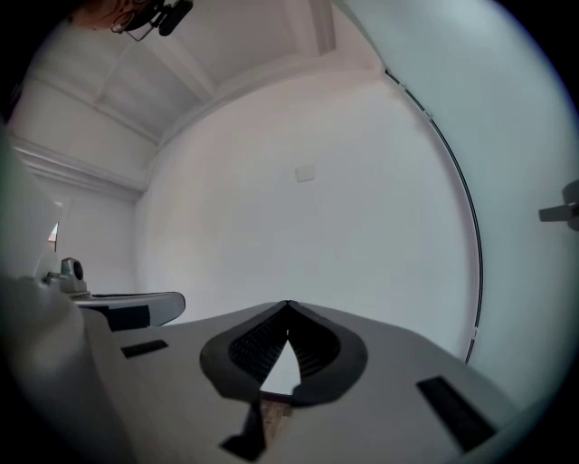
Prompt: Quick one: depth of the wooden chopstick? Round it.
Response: This photo doesn't show any wooden chopstick.

Prompt: Where in the image do you see the small white wall plate, and how far from the camera (in cm)?
Response: (306,175), 70 cm

